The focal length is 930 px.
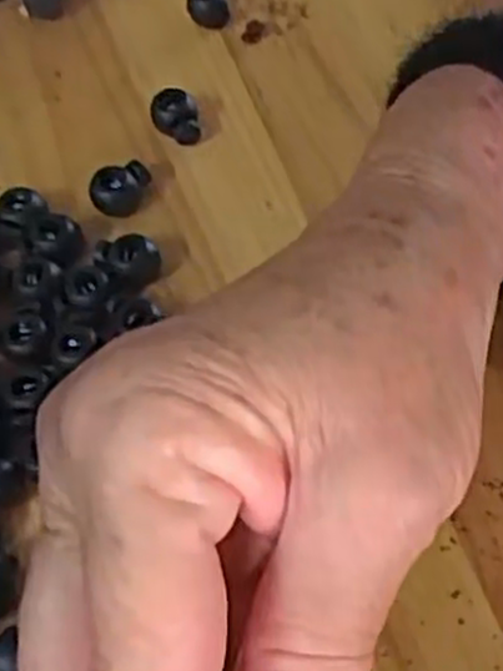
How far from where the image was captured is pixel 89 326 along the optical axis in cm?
28.6

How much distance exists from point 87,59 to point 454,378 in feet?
0.798

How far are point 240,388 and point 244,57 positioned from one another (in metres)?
0.226

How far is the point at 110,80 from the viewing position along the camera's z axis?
13.77 inches

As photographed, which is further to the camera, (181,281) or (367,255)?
(181,281)

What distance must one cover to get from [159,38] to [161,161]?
59mm

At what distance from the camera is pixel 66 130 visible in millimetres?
341

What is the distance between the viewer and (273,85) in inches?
13.28

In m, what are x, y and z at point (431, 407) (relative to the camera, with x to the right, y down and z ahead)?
(0.030, 0.012, 0.154)

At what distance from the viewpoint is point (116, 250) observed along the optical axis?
0.296 metres

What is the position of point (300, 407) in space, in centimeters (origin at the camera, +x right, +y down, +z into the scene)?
(0.8, 1.2, 14.9)

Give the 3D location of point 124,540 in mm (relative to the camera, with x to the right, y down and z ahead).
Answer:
(-19, 31, 143)

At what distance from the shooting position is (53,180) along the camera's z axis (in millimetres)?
330

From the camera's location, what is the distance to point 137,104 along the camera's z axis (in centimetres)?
33.9

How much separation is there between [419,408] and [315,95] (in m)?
0.205

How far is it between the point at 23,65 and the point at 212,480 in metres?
0.256

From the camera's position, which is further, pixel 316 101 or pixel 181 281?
pixel 316 101

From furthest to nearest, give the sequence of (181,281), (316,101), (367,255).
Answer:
(316,101), (181,281), (367,255)

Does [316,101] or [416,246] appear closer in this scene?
[416,246]

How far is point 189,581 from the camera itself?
0.472 feet

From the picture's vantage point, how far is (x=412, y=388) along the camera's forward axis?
0.153 m

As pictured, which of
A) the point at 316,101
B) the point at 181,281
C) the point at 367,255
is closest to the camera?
the point at 367,255

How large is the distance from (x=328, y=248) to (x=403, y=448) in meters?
0.038
